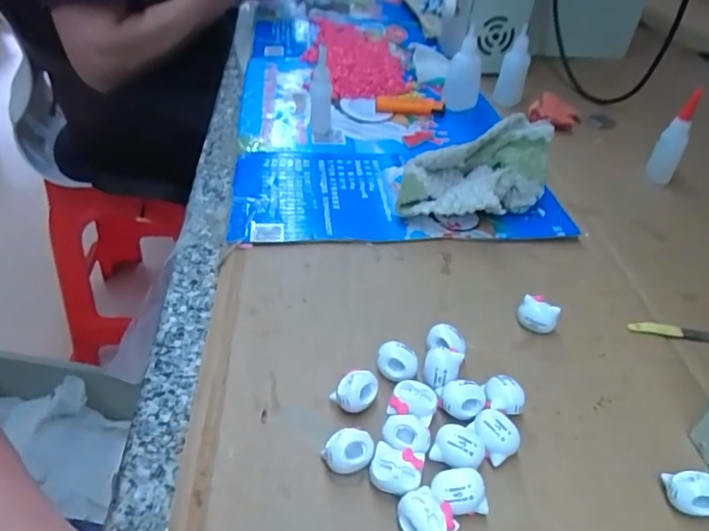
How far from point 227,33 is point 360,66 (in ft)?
1.014

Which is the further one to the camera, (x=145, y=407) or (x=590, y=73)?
(x=590, y=73)

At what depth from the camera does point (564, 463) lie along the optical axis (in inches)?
11.70

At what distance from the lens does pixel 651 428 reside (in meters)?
0.318

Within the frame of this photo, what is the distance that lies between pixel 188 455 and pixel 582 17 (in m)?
0.820

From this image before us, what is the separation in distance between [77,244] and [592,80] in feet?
3.049

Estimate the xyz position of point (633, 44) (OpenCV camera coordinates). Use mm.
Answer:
(424, -336, 808)

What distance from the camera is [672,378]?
1.125 feet

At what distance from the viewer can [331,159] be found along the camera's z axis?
517 millimetres

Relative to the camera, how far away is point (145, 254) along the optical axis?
1464 millimetres

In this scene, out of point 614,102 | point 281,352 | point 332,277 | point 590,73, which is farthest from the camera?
point 590,73

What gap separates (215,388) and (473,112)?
1.485ft

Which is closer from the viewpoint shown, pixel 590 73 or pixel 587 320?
pixel 587 320

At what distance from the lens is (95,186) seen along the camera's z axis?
0.885m

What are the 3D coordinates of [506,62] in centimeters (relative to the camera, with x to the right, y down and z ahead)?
(18.4, -24.5, 64.2)

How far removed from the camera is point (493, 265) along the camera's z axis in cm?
41.4

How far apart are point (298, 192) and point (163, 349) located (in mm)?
191

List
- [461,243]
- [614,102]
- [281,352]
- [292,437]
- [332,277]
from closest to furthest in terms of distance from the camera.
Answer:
1. [292,437]
2. [281,352]
3. [332,277]
4. [461,243]
5. [614,102]

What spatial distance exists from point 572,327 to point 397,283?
0.409ft

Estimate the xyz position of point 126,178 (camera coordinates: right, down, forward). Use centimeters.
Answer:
(-38.2, -14.5, 89.2)

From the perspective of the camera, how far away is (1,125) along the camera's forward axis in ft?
7.401

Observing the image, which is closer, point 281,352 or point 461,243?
point 281,352

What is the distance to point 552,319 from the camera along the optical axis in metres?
0.355
